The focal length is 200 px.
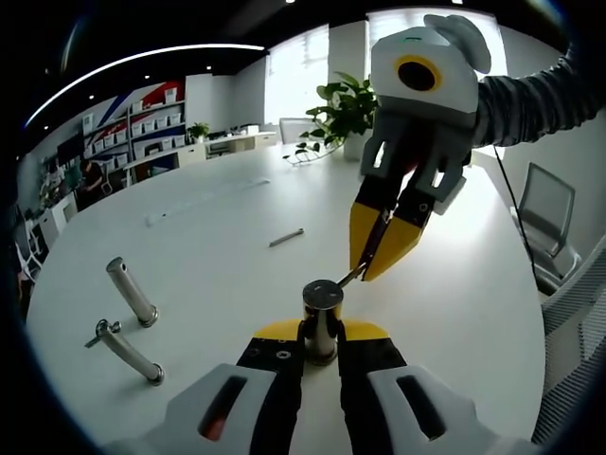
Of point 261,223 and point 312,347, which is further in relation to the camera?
point 261,223

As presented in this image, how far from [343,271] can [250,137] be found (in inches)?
132.21

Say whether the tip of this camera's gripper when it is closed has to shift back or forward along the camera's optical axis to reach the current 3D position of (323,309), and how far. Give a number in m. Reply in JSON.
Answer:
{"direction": "back", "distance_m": 0.029}

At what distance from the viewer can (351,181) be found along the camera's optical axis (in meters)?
0.47

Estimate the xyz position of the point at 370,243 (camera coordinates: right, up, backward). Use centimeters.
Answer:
(3.5, -0.7, -12.8)

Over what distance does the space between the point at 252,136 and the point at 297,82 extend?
4.387 ft

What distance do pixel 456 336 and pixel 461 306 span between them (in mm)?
39

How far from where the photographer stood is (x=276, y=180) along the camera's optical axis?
469 mm

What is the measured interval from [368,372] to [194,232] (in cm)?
28.6

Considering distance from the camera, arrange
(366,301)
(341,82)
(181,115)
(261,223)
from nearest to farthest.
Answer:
(366,301) → (261,223) → (341,82) → (181,115)

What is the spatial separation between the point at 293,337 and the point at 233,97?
5.99 meters

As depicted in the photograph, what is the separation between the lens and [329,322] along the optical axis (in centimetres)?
9.3

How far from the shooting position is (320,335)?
0.326ft

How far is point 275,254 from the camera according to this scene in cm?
22.2

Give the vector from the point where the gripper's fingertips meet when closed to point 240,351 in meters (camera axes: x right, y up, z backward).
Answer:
(-0.058, -0.028, -0.004)

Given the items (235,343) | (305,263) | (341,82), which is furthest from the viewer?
(341,82)

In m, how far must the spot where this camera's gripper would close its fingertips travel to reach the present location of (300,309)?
0.05

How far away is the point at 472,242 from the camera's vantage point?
24.6 centimetres

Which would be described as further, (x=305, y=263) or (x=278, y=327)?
(x=305, y=263)

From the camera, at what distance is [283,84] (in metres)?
3.10

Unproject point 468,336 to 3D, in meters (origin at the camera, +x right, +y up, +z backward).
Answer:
(0.131, -0.091, -0.119)

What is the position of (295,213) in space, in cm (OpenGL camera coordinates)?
(-3.2, 2.9, -31.1)

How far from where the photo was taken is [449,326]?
132mm

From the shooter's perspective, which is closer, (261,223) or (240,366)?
(240,366)

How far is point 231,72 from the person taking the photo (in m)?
3.78

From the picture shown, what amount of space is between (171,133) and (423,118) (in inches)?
210.86

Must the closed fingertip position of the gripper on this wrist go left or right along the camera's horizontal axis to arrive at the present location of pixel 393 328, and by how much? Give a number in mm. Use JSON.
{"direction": "right", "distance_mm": 58}
